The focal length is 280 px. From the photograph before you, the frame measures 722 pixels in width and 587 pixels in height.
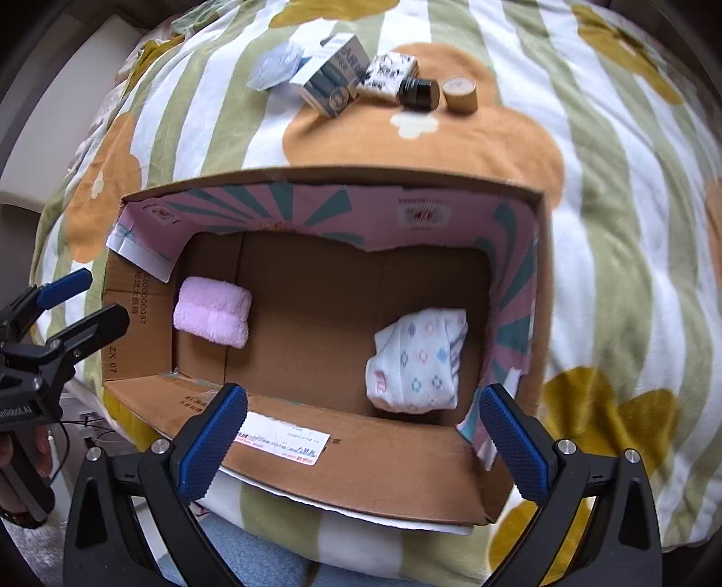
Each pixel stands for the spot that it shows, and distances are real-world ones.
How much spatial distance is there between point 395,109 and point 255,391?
0.300m

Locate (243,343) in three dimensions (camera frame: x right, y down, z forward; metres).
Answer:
(-0.098, 0.029, 0.214)

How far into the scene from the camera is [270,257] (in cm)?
23.0

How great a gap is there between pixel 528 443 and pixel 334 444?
121 millimetres

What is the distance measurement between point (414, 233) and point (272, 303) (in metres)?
0.131

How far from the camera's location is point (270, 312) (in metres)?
0.228

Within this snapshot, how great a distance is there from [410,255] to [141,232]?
0.243 m

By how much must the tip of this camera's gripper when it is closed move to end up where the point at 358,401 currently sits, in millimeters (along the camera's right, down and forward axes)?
(-4, 35, 75)

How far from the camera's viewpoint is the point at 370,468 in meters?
0.139

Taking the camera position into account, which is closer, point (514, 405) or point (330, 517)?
point (514, 405)

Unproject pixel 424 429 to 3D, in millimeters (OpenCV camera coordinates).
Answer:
(44, 84, 178)

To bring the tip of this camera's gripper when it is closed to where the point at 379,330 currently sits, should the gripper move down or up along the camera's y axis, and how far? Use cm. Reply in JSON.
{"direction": "up", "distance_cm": 2.0}

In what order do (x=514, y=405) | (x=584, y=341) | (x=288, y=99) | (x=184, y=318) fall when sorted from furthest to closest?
(x=288, y=99)
(x=184, y=318)
(x=584, y=341)
(x=514, y=405)

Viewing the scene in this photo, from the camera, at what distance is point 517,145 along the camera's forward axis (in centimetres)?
18.3

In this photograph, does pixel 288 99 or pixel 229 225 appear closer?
pixel 229 225

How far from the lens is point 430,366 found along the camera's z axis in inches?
6.40

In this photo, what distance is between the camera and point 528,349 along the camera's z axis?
0.347 feet

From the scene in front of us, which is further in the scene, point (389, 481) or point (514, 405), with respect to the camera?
point (389, 481)

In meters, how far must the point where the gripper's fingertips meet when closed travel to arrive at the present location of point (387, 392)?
0.047

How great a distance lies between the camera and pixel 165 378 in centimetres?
21.9

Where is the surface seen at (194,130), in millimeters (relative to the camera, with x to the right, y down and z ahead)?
(-230, -244, 269)

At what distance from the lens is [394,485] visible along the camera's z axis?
4.97 inches

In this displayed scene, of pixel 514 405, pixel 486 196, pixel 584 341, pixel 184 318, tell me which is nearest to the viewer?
pixel 514 405

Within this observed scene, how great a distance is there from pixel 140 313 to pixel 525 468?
0.985 ft

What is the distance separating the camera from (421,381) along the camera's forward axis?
0.164 meters

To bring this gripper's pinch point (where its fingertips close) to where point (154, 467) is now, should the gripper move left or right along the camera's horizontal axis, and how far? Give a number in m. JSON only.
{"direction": "left", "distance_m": 0.061}

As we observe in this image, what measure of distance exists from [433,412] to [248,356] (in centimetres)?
16.2
